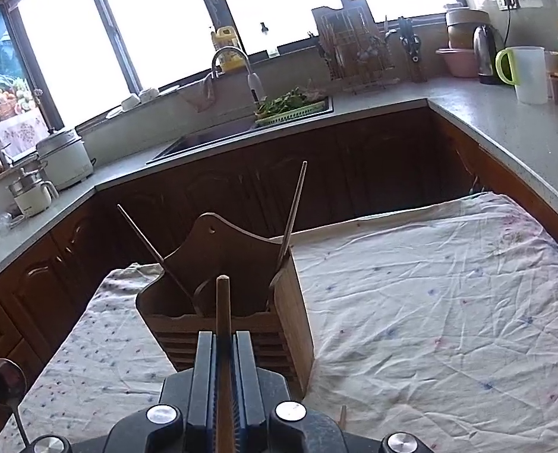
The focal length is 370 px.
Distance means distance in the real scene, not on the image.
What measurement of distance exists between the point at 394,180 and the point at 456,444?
1158 mm

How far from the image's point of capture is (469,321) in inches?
14.31

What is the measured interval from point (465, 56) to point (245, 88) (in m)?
1.051

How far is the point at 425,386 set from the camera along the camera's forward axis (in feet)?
1.019

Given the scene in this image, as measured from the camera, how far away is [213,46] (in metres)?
1.857

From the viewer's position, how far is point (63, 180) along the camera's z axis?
168.1 centimetres

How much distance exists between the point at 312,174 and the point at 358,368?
105.7 centimetres

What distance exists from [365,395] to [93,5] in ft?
7.937

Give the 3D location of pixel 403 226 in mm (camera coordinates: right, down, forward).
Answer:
(204, -2, 574)

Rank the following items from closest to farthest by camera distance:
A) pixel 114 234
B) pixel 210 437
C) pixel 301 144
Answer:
pixel 210 437 → pixel 301 144 → pixel 114 234

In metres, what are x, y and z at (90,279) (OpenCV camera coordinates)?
(-0.780, 0.218, 1.372)

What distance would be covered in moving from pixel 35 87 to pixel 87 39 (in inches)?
20.17

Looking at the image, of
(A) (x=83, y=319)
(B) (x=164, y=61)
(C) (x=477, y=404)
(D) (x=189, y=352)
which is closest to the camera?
(C) (x=477, y=404)

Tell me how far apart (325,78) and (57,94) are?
177.0 centimetres

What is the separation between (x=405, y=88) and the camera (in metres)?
1.349

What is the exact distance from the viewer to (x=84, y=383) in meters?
0.423

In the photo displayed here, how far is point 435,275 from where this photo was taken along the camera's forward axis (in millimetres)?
451

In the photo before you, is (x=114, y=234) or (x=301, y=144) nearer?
(x=301, y=144)

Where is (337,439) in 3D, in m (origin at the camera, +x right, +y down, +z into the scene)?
(0.014, 0.045, 0.068)

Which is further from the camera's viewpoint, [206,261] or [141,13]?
[141,13]

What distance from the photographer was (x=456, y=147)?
967 mm

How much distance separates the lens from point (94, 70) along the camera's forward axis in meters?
1.963

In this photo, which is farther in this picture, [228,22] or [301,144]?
[228,22]
